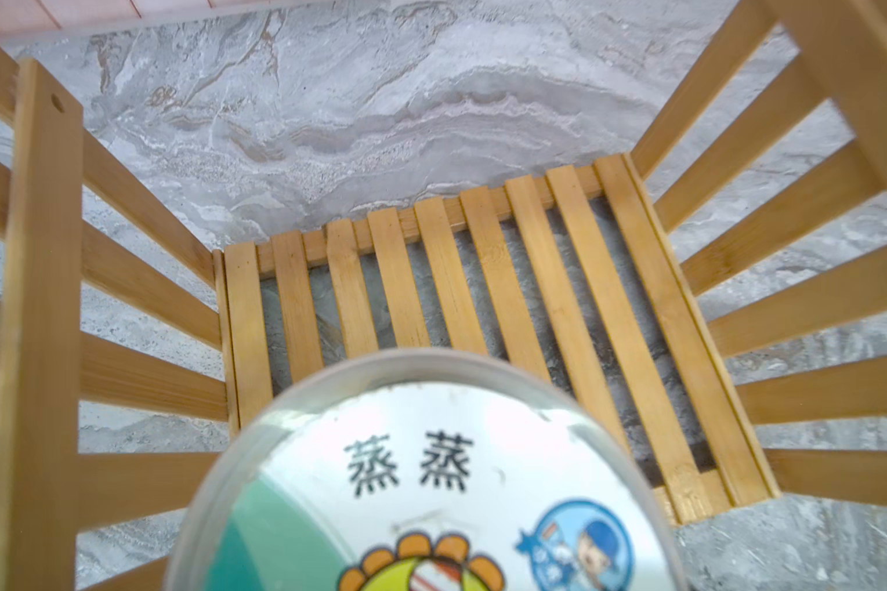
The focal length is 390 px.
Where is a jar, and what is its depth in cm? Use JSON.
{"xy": [430, 504], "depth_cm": 6.1}
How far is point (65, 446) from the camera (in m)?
0.11
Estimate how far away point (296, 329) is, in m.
0.23
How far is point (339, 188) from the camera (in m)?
0.28
